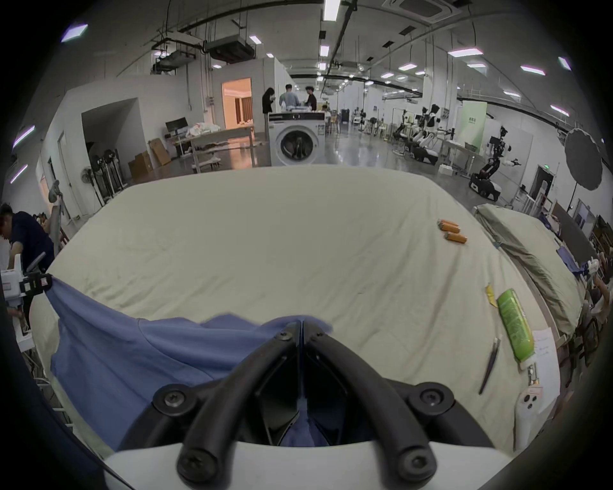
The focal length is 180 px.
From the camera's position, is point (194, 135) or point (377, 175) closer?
point (377, 175)

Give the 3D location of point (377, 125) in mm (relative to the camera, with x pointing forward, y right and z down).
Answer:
(6062, 2905, -4968)

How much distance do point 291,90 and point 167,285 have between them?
5376 mm

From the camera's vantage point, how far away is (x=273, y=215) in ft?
1.56

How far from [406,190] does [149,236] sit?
92.2 cm

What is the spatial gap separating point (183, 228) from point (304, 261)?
0.37 m

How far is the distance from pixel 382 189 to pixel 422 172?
3278mm

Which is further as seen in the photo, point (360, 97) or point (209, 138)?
point (360, 97)

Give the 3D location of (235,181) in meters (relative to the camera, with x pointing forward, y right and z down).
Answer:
(0.696, -0.301, -0.272)

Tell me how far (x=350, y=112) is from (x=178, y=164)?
253.84 inches

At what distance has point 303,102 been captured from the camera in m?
4.06

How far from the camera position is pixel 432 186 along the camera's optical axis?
0.70 meters

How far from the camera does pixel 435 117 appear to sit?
2829mm

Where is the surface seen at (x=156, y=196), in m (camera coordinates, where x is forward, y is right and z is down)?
(0.645, -0.709, -0.230)

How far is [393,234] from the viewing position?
0.41m

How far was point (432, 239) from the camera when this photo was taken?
1.313 ft

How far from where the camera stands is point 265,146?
434.7 centimetres

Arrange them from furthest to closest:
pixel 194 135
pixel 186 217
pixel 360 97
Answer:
pixel 360 97 > pixel 194 135 > pixel 186 217

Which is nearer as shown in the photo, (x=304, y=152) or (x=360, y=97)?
(x=304, y=152)

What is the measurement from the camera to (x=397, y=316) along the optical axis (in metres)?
0.25

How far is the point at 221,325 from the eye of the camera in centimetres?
24.4

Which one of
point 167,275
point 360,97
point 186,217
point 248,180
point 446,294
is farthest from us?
point 360,97

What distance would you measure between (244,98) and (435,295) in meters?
7.95
